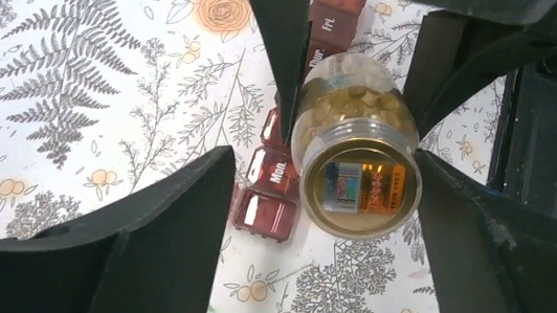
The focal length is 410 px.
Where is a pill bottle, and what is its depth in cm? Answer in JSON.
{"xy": [354, 140], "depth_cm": 12.8}
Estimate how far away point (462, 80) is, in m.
0.150
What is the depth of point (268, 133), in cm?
27.9
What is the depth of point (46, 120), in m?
0.289
